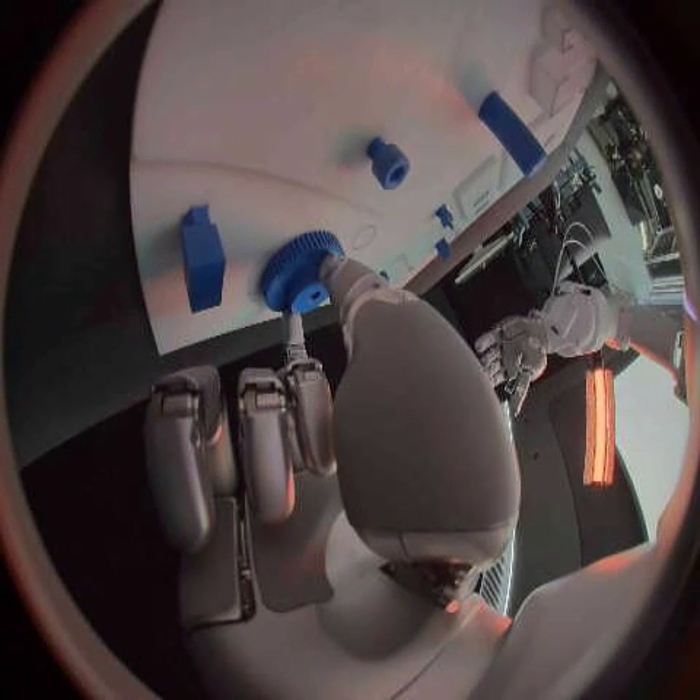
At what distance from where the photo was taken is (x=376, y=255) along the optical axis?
19.0 centimetres

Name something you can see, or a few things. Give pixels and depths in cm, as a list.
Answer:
- short peg [385,162]: 5.9 cm
- blue block [203,258]: 5.0 cm
- gear [299,271]: 12.0 cm

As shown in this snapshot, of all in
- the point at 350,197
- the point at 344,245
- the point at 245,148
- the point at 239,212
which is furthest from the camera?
the point at 344,245

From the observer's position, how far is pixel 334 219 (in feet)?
0.36

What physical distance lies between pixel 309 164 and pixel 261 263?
0.176ft

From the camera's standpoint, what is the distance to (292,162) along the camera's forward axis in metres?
0.06

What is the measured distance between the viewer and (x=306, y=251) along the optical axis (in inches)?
4.22

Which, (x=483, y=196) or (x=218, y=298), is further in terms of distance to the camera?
(x=483, y=196)

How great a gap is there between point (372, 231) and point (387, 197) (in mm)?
31

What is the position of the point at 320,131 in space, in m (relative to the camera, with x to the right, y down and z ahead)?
(-0.009, -0.065, 0.056)

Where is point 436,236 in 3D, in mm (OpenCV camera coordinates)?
(128, -125, 238)

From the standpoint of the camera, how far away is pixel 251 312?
0.14m

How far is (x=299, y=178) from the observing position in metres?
0.07

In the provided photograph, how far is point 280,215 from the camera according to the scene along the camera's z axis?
0.08m

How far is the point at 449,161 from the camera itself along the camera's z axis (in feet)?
0.35

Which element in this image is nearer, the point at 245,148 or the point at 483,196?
the point at 245,148

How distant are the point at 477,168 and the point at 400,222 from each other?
0.09 meters
